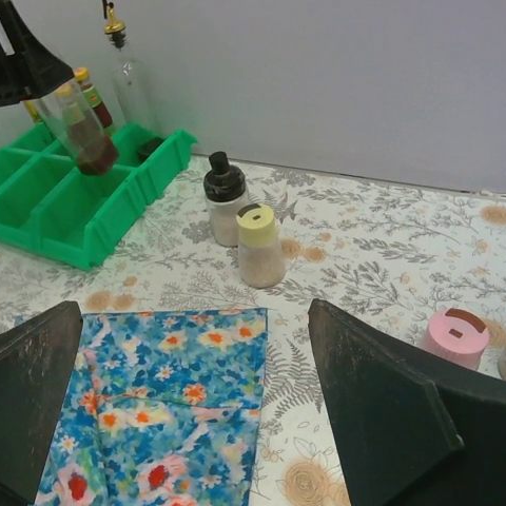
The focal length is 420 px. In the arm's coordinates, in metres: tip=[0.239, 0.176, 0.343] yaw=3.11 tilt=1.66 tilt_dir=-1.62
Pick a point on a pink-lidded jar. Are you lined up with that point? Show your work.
Pink-lidded jar: at (456, 336)
Where the gripper would land if lowered straight down: below the image
Offset right in the image ≈ 0.179 m
Offset up in the image ≈ 0.111 m
Image right, in the arm's axes = (cos(yaw), sin(yaw)) = (cos(3.11), sin(3.11)) = (-1.000, 0.032)
Image up, in the arm's axes = (-sin(yaw), cos(yaw)) = (-0.032, -1.000)
Move = offset right · image right + offset up · image up = 0.179 · (-1.000, 0.032) + 0.111 · (-0.032, -1.000) = (-0.183, -0.105) m
Target = tip + move = (0.239, 0.176) + (-0.183, -0.105) = (0.056, 0.071) m
Length of the move = √((-0.183)² + (-0.105)²) = 0.211 m
Lined up (within 0.02 m)? 0.211 ≥ 0.02, so no
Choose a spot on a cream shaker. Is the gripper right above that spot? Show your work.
Cream shaker: at (261, 248)
Where the gripper would land if lowered straight down: below the image
Offset right in the image ≈ 0.026 m
Offset up in the image ≈ 0.284 m
Image right, in the arm's axes = (cos(yaw), sin(yaw)) = (cos(3.11), sin(3.11)) = (-1.000, 0.032)
Image up, in the arm's axes = (-sin(yaw), cos(yaw)) = (-0.032, -1.000)
Move = offset right · image right + offset up · image up = 0.026 · (-1.000, 0.032) + 0.284 · (-0.032, -1.000) = (-0.035, -0.283) m
Target = tip + move = (0.239, 0.176) + (-0.035, -0.283) = (0.204, -0.107) m
Length of the move = √((-0.035)² + (-0.283)²) = 0.285 m
Lined up (within 0.02 m)? 0.285 ≥ 0.02, so no
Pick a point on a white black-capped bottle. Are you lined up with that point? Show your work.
White black-capped bottle: at (224, 199)
Where the gripper would land if lowered straight down: below the image
Offset right in the image ≈ -0.016 m
Offset up in the image ≈ 0.367 m
Image right, in the arm's axes = (cos(yaw), sin(yaw)) = (cos(3.11), sin(3.11)) = (-1.000, 0.032)
Image up, in the arm's axes = (-sin(yaw), cos(yaw)) = (-0.032, -1.000)
Move = offset right · image right + offset up · image up = -0.016 · (-1.000, 0.032) + 0.367 · (-0.032, -1.000) = (0.004, -0.368) m
Target = tip + move = (0.239, 0.176) + (0.004, -0.368) = (0.243, -0.192) m
Length of the move = √(0.004² + (-0.368)²) = 0.368 m
Lined up (within 0.02 m)? 0.368 ≥ 0.02, so no
